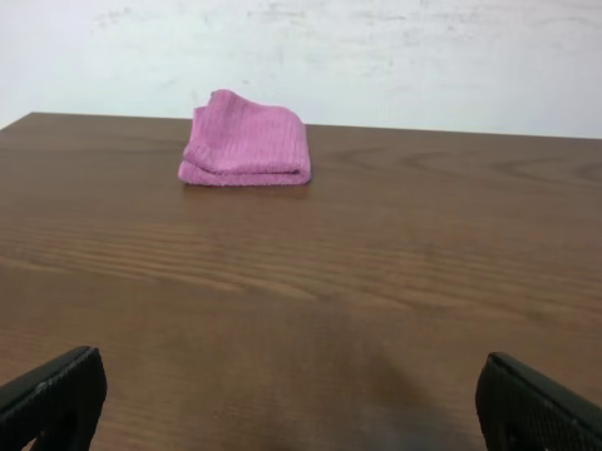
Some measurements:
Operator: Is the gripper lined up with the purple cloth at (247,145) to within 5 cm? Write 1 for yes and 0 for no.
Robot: 0
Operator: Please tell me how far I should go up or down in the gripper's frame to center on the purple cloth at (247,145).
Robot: Down by 5.6 cm.
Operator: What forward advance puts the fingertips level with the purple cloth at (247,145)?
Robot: Roughly 40.7 cm.
